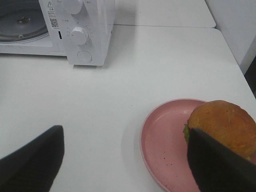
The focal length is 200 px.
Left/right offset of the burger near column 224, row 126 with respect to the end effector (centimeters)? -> 14.3 centimeters right
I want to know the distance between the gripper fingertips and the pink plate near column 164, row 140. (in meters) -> around 0.278 meters
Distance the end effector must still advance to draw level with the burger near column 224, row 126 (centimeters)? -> around 15.0 centimeters
